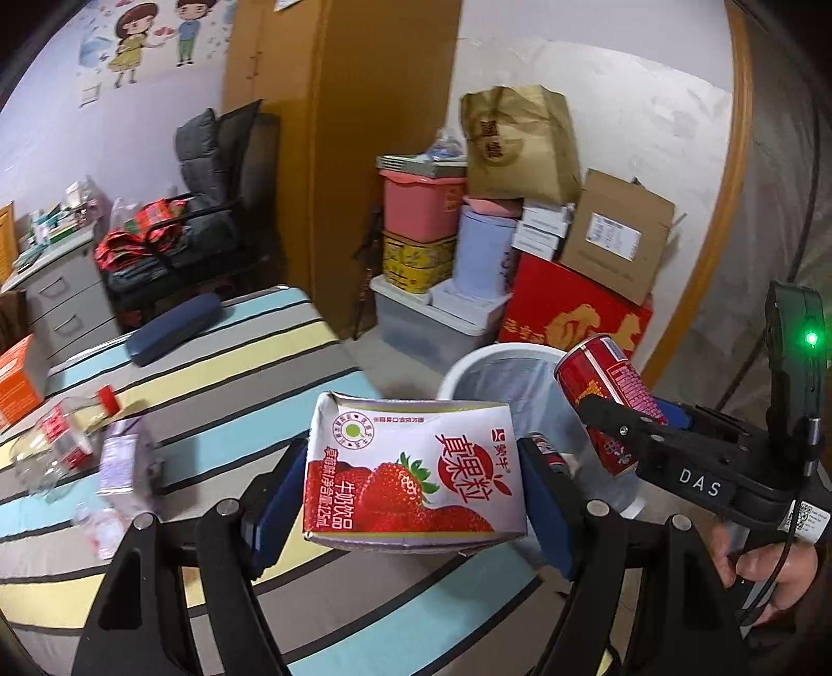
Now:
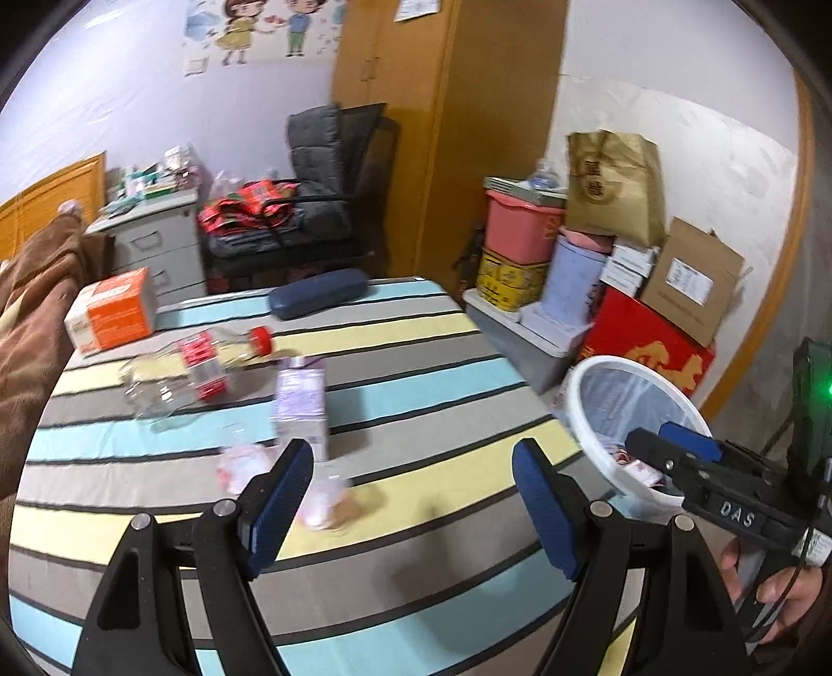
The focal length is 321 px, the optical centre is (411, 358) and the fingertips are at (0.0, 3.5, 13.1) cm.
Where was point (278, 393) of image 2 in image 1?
[102, 465]
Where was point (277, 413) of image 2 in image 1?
[100, 487]
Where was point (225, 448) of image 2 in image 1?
[91, 516]
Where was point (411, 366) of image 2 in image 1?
[253, 399]
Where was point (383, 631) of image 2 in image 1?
out of view
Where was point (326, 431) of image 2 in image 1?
[146, 497]
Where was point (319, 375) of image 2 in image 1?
[133, 442]
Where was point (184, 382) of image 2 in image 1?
[53, 457]
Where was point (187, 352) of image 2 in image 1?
[47, 428]
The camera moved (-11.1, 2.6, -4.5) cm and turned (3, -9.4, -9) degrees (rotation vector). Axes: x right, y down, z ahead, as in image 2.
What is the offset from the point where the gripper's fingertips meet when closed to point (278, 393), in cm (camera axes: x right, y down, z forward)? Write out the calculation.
Same point in image 1: (102, 465)
Lens distortion: too large to triangulate
Depth ≈ 21.3 cm
Right of the camera ≈ -9.4 cm
Down from the camera ≈ 2.5 cm
From the fingertips = (right, down, depth) - fingertips = (-9.4, 2.5, 21.3) - (0.0, 3.5, 13.1) = (-9.4, -1.0, 8.2) cm
If I closed now, would that point be between the fingertips? no
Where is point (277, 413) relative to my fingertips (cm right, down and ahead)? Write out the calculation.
Same point in image 1: (100, 487)
Lens distortion: too large to triangulate
Depth ≈ 20.0 cm
Right of the camera ≈ -9.0 cm
Down from the camera ≈ 3.7 cm
From the fingertips = (right, down, depth) - fingertips = (-9.0, 3.7, 20.0) - (0.0, 3.5, 13.1) = (-9.0, 0.2, 6.9) cm
If I closed now, would that point be between the fingertips? no
